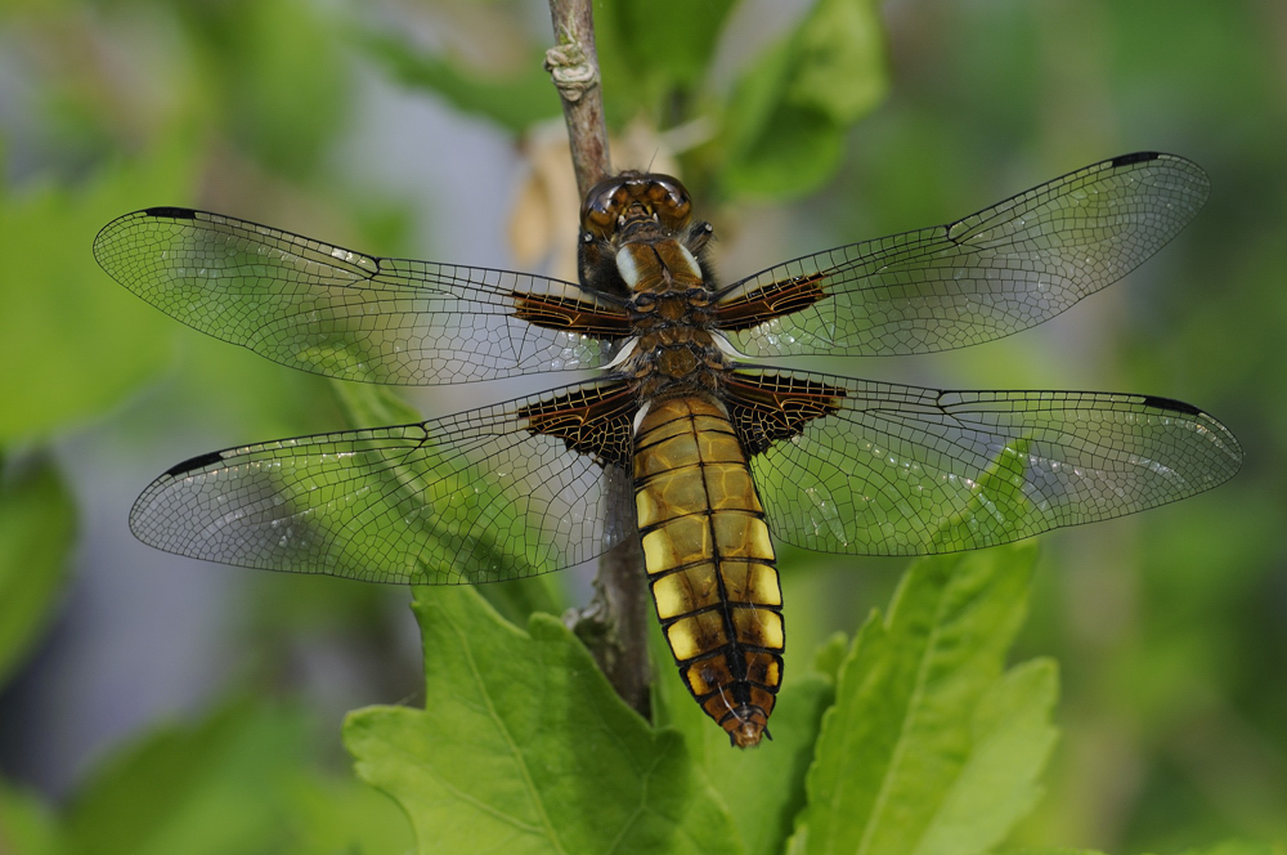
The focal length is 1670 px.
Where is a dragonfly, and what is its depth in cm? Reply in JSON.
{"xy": [673, 407], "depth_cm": 10.5}
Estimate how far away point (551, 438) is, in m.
0.11
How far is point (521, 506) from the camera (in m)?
0.11
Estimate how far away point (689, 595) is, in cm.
9.9
